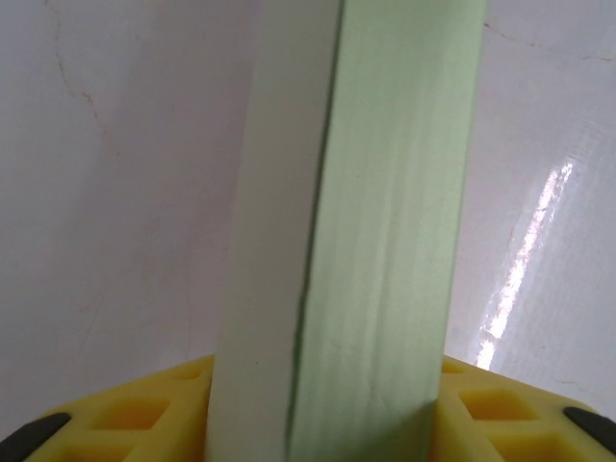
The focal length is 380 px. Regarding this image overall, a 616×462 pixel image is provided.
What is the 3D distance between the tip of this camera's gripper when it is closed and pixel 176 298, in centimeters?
9.6

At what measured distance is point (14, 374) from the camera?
16.7cm

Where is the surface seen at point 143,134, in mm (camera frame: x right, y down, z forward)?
(-76, -44, 174)

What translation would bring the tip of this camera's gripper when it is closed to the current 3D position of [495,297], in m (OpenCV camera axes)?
(0.081, -0.005, 0.072)

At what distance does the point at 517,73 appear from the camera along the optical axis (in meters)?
0.173

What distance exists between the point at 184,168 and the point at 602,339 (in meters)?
0.200

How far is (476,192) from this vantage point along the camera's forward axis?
0.554 feet

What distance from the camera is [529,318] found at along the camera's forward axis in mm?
165

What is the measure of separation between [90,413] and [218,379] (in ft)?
0.077

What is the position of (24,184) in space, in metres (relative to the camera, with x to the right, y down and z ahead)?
(-0.131, -0.021, 0.173)

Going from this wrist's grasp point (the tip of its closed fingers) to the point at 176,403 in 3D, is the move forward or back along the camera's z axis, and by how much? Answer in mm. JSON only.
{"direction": "back", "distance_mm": 26}

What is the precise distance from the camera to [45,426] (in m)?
0.060

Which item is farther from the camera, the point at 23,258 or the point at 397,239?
the point at 23,258

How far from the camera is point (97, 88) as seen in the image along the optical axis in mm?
176

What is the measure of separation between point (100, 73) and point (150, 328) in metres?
0.121

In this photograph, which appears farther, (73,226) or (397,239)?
(73,226)

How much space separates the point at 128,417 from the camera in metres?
0.071

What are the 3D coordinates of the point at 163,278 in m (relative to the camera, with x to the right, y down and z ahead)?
(-0.065, 0.022, 0.169)

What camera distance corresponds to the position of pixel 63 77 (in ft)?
0.580

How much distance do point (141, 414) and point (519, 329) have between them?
0.508 ft

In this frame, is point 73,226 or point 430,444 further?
point 73,226

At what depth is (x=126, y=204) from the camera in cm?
17.2

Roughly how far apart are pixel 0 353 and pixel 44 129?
4.08 inches

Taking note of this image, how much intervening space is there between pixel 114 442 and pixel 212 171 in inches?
5.07

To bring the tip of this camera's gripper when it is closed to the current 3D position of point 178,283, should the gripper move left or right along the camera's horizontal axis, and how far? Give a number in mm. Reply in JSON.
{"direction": "left", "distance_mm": 60}
